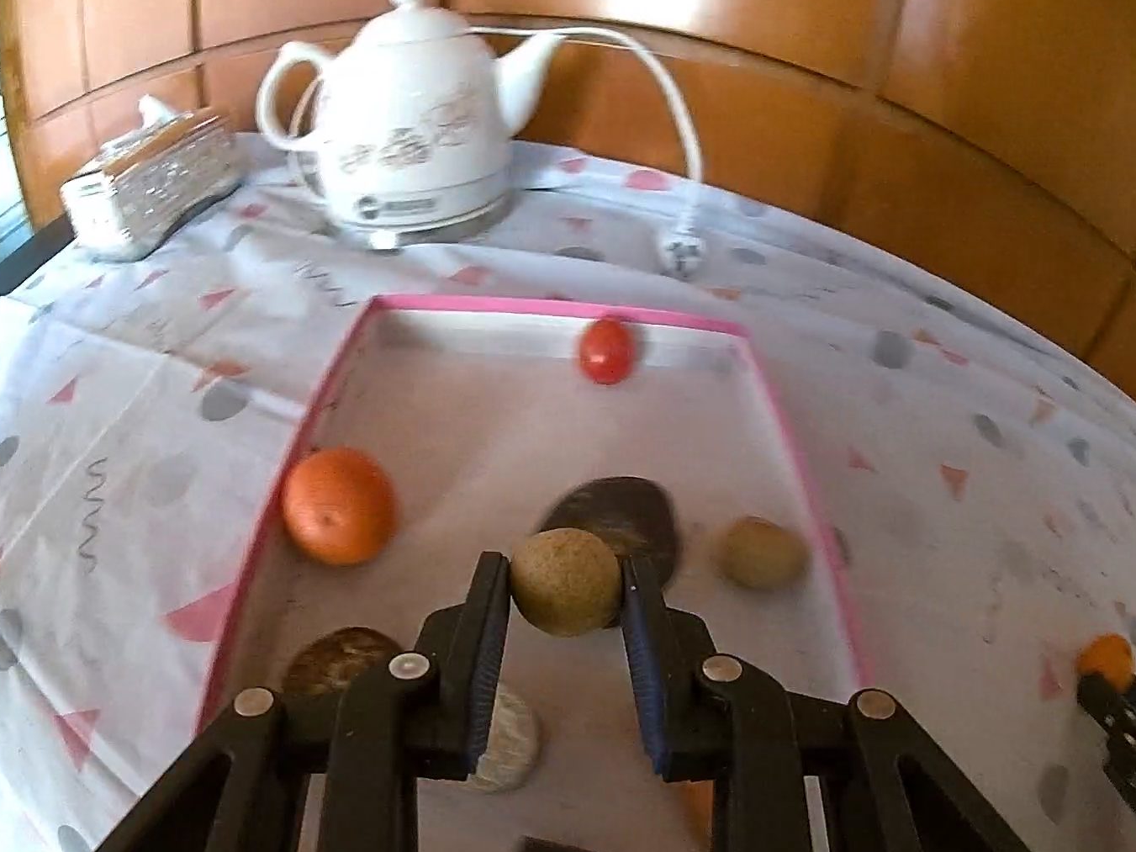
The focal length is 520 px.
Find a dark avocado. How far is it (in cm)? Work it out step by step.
Pixel: (626, 510)
Endpoints: (568, 492), (682, 547)
Span in pixels = sqrt((682 - 568)**2 + (547 - 492)**2) = 127 px
Real span ~ 4.1 cm
Depth = focal length * real span / span in pixels = 520 * 4.1 / 127 = 16.8 cm
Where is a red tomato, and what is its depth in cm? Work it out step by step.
Pixel: (606, 351)
Endpoints: (607, 315), (607, 385)
Span in pixels = 385 - 315 = 70 px
Real span ~ 3.2 cm
Depth = focal length * real span / span in pixels = 520 * 3.2 / 70 = 23.8 cm
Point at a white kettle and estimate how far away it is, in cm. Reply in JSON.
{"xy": [407, 124], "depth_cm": 27.5}
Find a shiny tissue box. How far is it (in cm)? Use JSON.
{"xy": [155, 182], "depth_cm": 31.5}
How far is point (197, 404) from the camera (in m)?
0.215
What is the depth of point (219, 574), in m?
0.156
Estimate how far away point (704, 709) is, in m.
0.068
